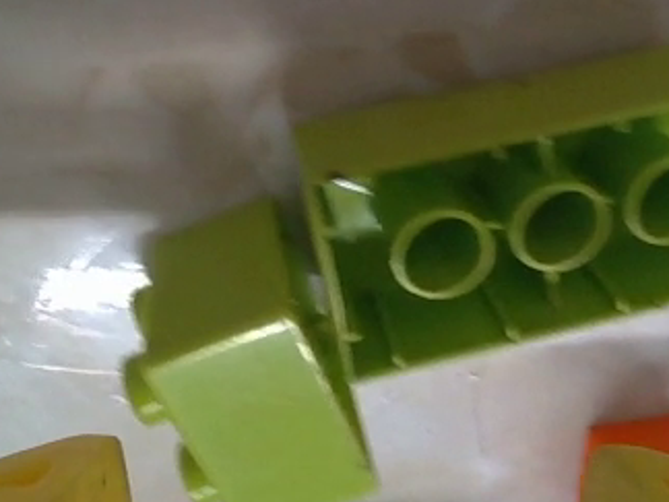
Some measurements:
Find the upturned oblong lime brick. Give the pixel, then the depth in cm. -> (552, 220), 11 cm
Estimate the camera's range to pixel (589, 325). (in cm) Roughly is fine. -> Approximately 11 cm
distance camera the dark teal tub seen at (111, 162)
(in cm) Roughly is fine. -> No dark teal tub in this image
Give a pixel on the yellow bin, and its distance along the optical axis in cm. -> No yellow bin in view
